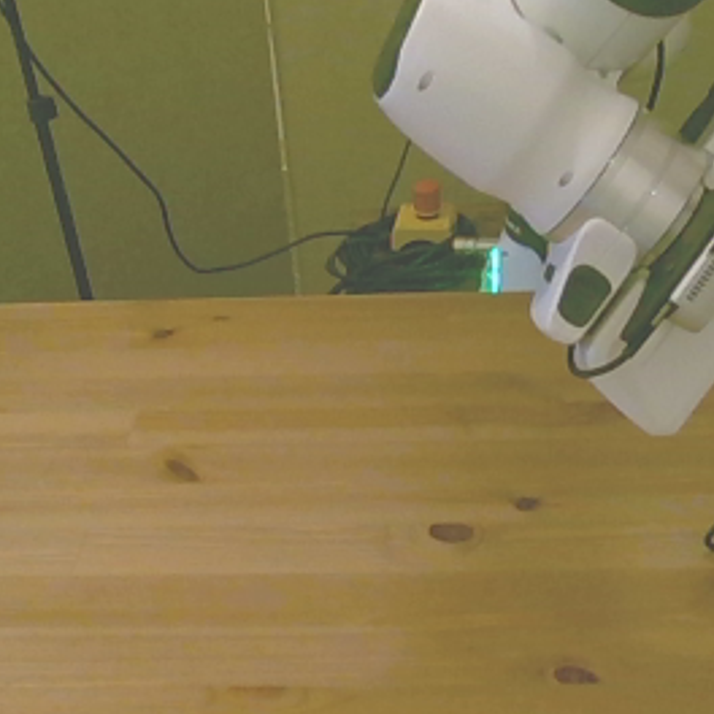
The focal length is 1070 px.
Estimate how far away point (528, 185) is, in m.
0.555
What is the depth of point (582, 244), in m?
0.556
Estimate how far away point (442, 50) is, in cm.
53.4
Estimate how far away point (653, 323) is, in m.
0.584
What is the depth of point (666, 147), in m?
0.551
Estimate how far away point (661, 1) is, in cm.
52.8
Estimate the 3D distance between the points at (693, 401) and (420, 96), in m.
0.222
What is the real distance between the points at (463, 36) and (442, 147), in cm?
5.6
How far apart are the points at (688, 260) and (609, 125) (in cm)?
8.8
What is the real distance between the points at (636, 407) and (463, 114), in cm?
18.4
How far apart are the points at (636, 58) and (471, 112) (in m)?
0.109
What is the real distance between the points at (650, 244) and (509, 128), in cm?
9.4
